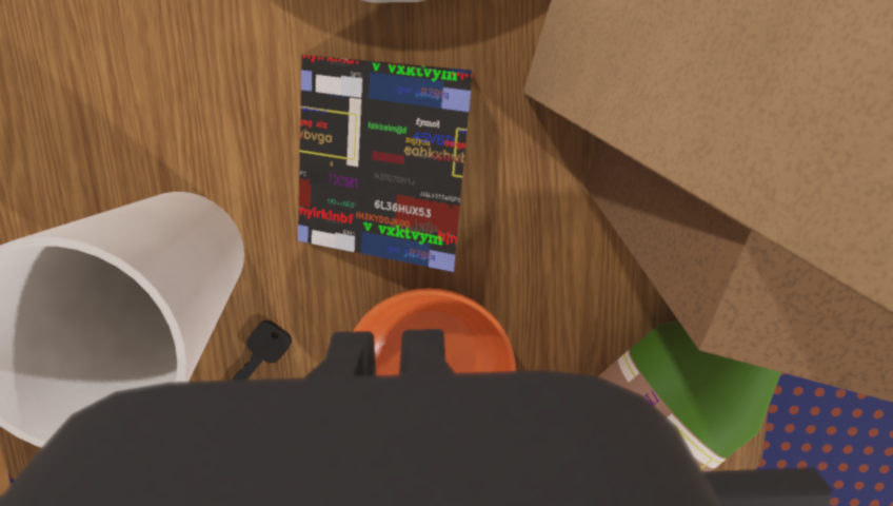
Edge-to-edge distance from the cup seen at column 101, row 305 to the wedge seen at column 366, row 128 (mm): 27 millimeters
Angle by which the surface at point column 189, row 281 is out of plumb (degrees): 6°
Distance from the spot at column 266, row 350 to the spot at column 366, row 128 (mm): 127 millimeters
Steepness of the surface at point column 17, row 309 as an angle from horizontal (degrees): 84°
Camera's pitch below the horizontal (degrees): 71°
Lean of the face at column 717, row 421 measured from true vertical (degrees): 88°
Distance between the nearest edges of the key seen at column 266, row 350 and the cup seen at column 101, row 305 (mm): 22 millimeters
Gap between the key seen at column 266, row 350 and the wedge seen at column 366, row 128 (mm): 45 millimeters
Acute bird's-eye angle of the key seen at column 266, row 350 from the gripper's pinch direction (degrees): 49°
